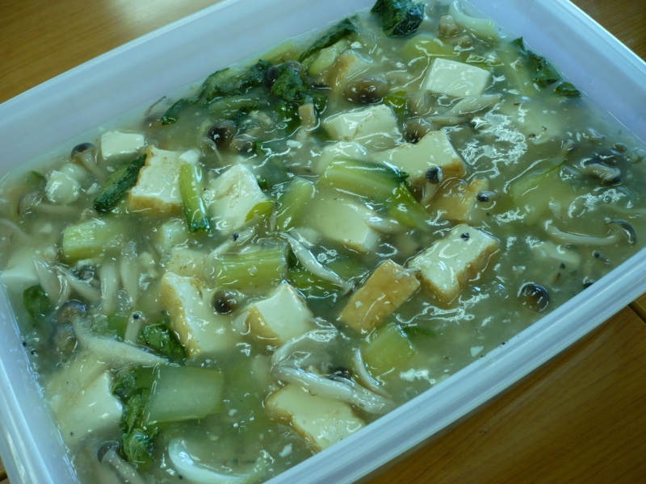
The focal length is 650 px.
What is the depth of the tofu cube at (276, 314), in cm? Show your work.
Opposite edges: (250, 332), (304, 300)
Actual size ≈ 3.1 cm
Apparent size = √((304 - 250)² + (332 - 300)²) = 63 px
Depth = focal length · actual size / apparent size = 650 · 3.1 / 63 = 32.0 cm
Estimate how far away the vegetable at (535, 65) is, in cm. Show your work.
Opposite edges: (514, 39), (551, 83)
Actual size ≈ 3.8 cm
Apparent size = √((551 - 514)² + (83 - 39)²) = 57 px
Depth = focal length · actual size / apparent size = 650 · 3.8 / 57 = 43.3 cm
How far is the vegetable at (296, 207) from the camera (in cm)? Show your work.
Opposite edges: (307, 180), (277, 229)
Actual size ≈ 3.5 cm
Apparent size = √((307 - 277)² + (229 - 180)²) = 57 px
Depth = focal length · actual size / apparent size = 650 · 3.5 / 57 = 39.9 cm
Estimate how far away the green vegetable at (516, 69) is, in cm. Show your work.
Opposite edges: (502, 41), (528, 96)
Actual size ≈ 4.3 cm
Apparent size = √((528 - 502)² + (96 - 41)²) = 61 px
Depth = focal length · actual size / apparent size = 650 · 4.3 / 61 = 45.8 cm
